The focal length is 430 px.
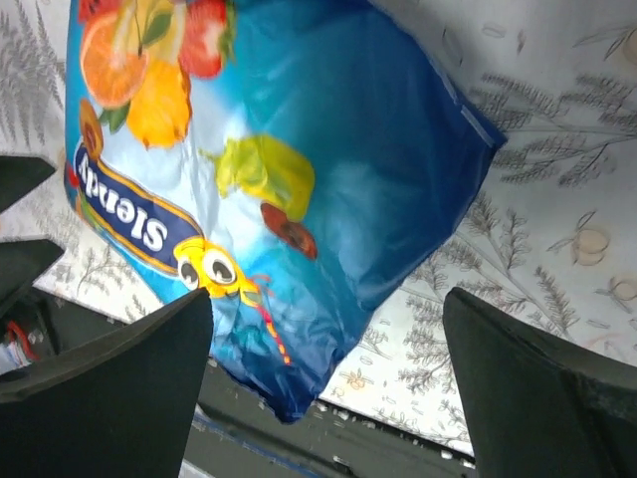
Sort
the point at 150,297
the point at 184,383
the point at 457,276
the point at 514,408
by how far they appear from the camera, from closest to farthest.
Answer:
the point at 514,408
the point at 184,383
the point at 457,276
the point at 150,297

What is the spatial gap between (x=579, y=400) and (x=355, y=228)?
85 millimetres

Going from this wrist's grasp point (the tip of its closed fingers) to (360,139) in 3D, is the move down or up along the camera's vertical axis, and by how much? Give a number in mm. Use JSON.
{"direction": "up", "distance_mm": 50}

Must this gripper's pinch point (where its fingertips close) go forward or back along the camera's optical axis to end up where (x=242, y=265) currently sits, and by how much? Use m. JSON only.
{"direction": "forward", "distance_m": 0.034}

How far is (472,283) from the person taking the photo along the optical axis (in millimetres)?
169

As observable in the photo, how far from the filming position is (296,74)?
0.134 m

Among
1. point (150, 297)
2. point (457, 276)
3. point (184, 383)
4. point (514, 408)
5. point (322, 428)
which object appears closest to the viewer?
point (514, 408)

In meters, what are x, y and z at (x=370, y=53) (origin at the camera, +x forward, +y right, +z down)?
(0.127, 0.015, -0.055)

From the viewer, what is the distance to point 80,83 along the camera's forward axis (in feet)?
0.637

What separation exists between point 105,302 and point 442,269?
0.916 feet

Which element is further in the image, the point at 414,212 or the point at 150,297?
the point at 150,297

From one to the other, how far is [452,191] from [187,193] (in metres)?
0.104

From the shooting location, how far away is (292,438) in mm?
270

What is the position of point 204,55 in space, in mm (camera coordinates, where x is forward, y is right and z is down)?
(147, -39, -62)

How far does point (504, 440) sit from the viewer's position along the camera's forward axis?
95 mm

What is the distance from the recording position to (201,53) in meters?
0.147

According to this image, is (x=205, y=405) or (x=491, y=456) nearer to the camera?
(x=491, y=456)

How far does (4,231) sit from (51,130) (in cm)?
16.2

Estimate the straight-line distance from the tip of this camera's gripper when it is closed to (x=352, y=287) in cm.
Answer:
1.1

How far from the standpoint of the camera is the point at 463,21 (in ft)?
0.458

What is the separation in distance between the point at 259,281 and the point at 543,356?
0.123 meters

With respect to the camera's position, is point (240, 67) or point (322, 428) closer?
point (240, 67)

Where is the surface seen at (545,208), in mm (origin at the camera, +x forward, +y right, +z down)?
(145, 78, -10)

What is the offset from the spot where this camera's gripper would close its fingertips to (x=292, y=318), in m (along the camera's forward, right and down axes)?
(0.036, -0.014, 0.014)

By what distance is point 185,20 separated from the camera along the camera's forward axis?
150 mm

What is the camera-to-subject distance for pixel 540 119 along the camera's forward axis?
0.137 m

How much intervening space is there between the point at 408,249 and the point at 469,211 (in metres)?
0.037
